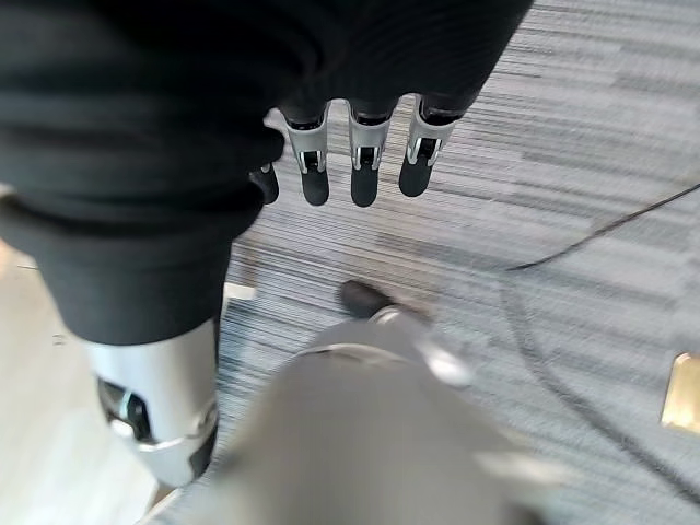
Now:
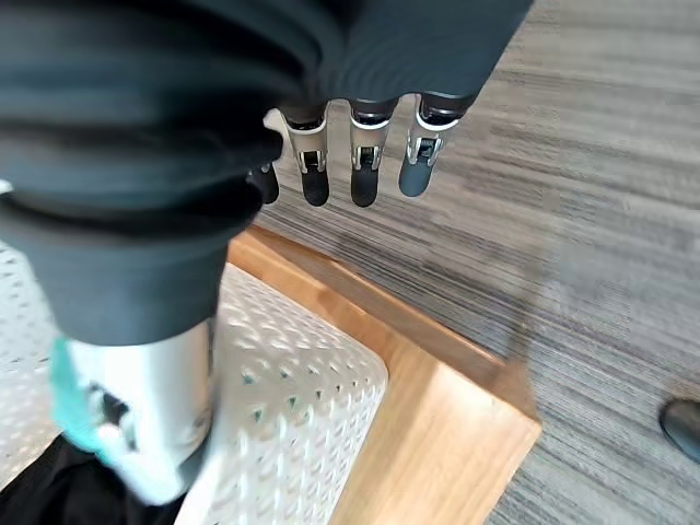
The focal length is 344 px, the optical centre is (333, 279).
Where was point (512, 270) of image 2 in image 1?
hidden
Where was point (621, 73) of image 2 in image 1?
hidden
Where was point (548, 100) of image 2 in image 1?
hidden
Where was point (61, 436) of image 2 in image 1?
out of view
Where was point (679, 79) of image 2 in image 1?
hidden
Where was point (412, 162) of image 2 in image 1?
on the gripper
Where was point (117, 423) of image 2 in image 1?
moved
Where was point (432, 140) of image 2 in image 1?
on the gripper
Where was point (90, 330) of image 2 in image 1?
on the gripper
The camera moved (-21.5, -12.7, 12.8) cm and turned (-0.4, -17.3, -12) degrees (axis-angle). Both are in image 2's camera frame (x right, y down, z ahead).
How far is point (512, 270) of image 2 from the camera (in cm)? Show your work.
In image 1: hidden, so can't triangulate
Depth ~ 53.4 cm
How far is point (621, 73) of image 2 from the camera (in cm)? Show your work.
In image 1: hidden, so can't triangulate
Depth ~ 51.2 cm
